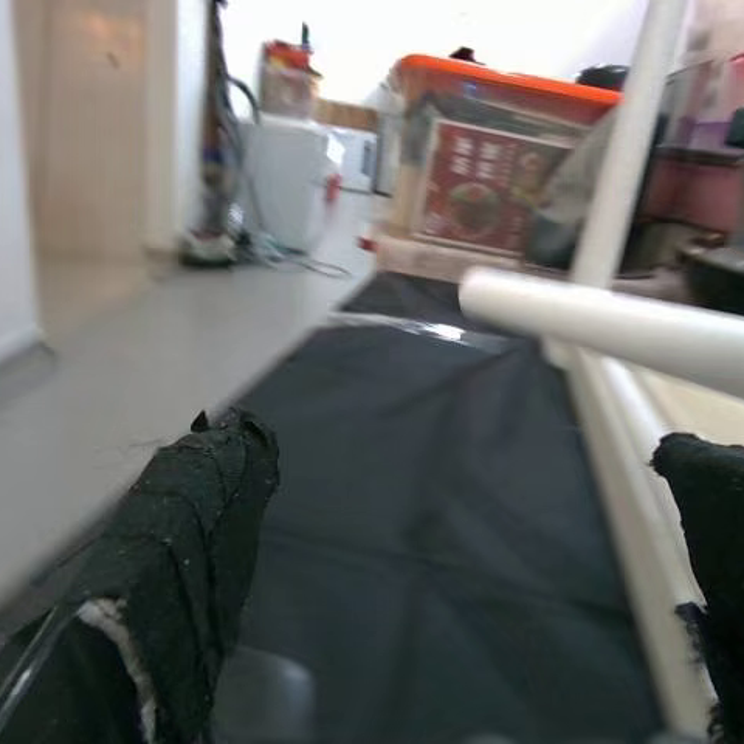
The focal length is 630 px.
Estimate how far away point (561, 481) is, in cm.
37.2
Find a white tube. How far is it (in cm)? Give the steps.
Position in the image: (617, 186)
Edge pixels: (612, 136), (650, 146)
Apparent span = sqrt((650 - 612)**2 + (146 - 136)**2) = 39 px
Actual span ~ 3.2 cm
Depth = focal length * actual span / apparent span = 630 * 3.2 / 39 = 51.7 cm
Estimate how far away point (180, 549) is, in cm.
6.6
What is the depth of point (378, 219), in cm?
108.1
